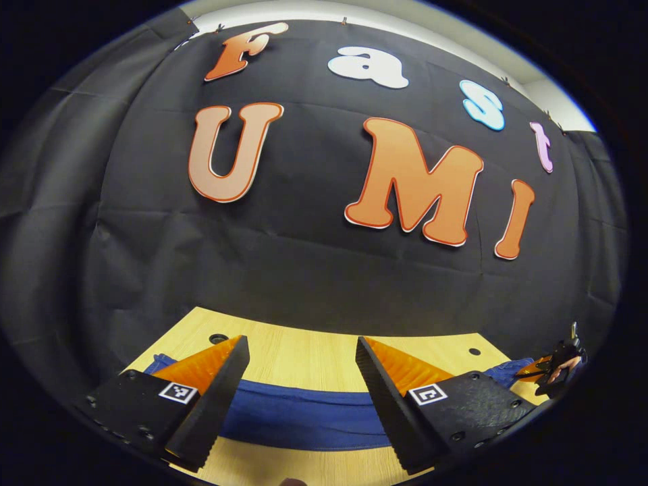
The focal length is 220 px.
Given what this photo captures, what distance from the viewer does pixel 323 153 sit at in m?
0.485

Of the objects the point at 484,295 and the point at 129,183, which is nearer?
the point at 129,183

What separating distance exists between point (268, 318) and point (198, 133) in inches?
27.07

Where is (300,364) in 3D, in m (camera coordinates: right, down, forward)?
(-0.055, 0.365, 0.484)

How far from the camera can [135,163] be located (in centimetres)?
43.8

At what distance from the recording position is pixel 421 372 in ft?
0.293

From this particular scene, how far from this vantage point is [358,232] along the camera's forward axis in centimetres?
55.0

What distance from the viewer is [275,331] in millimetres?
628

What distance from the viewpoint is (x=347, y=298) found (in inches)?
24.47

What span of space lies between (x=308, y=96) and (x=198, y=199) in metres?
0.438

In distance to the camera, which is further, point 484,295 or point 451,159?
point 484,295

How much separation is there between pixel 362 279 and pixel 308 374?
1.088 feet

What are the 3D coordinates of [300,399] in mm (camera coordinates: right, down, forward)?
(-40, 381, 348)

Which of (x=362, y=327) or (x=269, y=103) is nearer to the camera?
(x=269, y=103)

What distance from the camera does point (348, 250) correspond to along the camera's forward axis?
0.567 meters

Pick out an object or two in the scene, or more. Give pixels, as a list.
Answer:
- blue jeans (304, 415)

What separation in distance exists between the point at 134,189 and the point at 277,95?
0.535 metres

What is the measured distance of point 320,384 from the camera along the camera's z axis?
1.364 feet
